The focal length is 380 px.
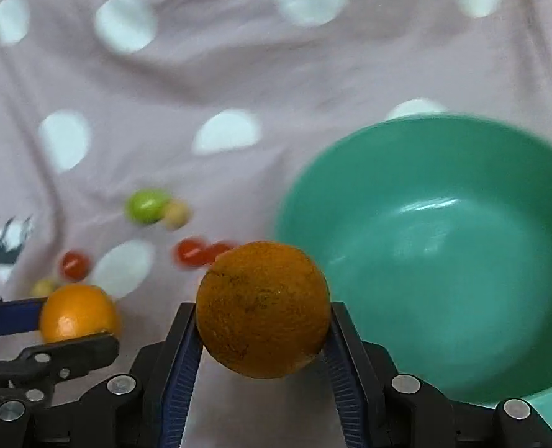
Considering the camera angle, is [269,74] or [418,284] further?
[269,74]

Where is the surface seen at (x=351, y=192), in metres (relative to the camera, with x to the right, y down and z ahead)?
(0.054, -0.023, 0.269)

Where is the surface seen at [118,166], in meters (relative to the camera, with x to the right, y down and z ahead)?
(-0.176, -0.064, 0.398)

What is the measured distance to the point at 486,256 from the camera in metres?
0.249

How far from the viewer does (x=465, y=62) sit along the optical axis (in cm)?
35.9

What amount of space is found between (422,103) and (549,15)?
190 millimetres

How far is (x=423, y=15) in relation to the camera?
0.351 m

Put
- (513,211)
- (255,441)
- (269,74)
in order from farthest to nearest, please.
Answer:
(269,74), (513,211), (255,441)

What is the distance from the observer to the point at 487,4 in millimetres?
336

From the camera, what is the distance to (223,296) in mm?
108

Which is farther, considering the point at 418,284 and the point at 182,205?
the point at 182,205

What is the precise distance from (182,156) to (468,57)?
1.102ft

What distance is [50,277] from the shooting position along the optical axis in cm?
35.2

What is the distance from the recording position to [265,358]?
0.347 feet

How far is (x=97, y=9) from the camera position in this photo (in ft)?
1.138

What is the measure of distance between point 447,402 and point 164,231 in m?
0.330

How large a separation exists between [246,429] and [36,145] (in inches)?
15.69

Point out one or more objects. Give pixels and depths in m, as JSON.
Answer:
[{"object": "darker orange", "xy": [263, 306], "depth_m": 0.106}, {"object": "cloth", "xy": [327, 5], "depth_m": 0.344}, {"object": "green bowl", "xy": [451, 254], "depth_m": 0.261}]
